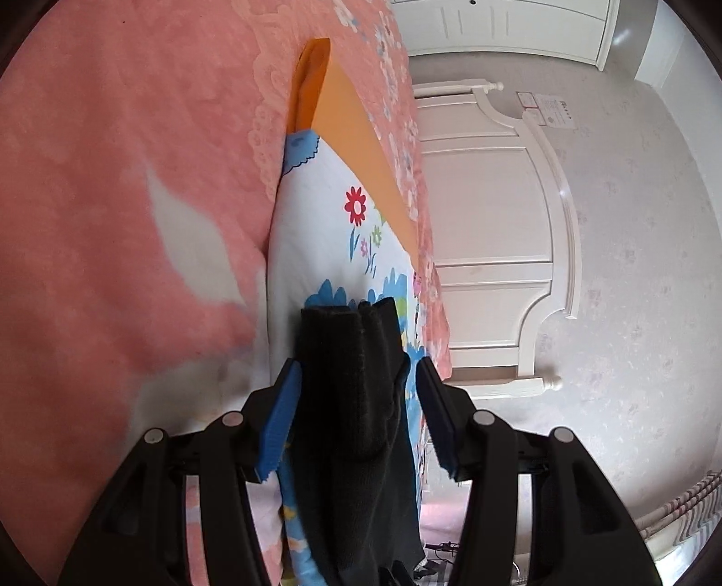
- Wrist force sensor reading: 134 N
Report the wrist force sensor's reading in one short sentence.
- The wrist force sensor reads 134 N.
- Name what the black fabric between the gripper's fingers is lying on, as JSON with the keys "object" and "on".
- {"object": "black fabric", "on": "white cloth with a colorful floral print"}
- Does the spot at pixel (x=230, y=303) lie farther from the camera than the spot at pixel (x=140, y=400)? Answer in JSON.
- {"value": true}
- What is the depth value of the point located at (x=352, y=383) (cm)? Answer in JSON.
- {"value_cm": 13.0}
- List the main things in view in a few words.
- Gripper fingers, black fabric, floral cloth, pink bedding, white headboard, wall
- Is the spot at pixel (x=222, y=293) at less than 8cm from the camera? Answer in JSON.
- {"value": false}
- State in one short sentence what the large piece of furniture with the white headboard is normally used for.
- It is normally used for sleeping or resting on.
